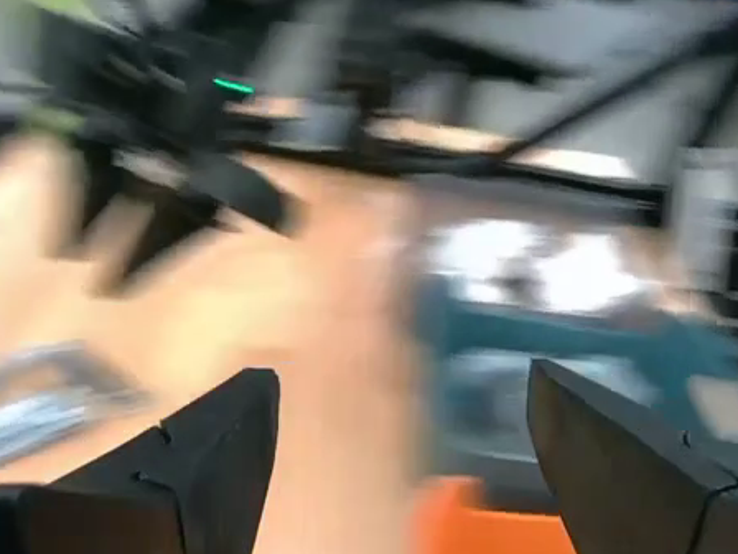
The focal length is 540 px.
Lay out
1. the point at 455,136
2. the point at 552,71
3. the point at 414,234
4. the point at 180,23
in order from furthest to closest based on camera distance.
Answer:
1. the point at 552,71
2. the point at 455,136
3. the point at 414,234
4. the point at 180,23

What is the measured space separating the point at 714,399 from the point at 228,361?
328mm

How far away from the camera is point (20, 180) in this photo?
1.641ft

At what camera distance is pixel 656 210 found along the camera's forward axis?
61.2 centimetres

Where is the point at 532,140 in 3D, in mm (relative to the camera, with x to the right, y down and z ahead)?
(176, -146, 580)

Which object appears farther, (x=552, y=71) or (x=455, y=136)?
(x=552, y=71)

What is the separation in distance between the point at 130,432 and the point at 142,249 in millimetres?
121

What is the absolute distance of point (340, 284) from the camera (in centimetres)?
46.0

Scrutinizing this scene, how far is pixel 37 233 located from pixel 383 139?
0.369 metres

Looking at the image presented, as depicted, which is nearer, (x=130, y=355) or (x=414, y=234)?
(x=130, y=355)

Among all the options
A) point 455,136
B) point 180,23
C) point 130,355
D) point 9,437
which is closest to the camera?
point 180,23

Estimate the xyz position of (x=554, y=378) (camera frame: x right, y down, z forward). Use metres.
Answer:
(0.033, 0.018, 0.096)

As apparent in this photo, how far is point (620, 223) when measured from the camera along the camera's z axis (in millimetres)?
468

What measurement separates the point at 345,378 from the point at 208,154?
193mm

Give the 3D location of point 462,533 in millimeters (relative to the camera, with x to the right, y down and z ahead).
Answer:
(47, 129, 268)

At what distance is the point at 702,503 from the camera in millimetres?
61

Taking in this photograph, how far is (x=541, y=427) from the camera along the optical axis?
0.327ft

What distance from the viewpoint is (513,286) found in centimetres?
44.7

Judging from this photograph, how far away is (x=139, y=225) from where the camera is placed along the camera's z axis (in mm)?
276

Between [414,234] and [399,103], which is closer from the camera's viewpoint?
[414,234]

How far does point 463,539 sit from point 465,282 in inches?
6.68

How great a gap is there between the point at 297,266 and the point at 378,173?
0.194 meters

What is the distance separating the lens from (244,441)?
80 millimetres
